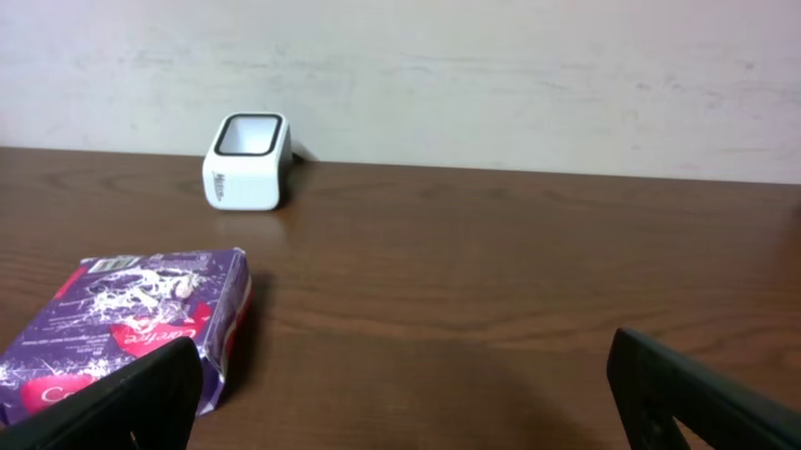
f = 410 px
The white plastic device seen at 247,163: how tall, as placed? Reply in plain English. The white plastic device seen at 247,163 stands 85 mm high.
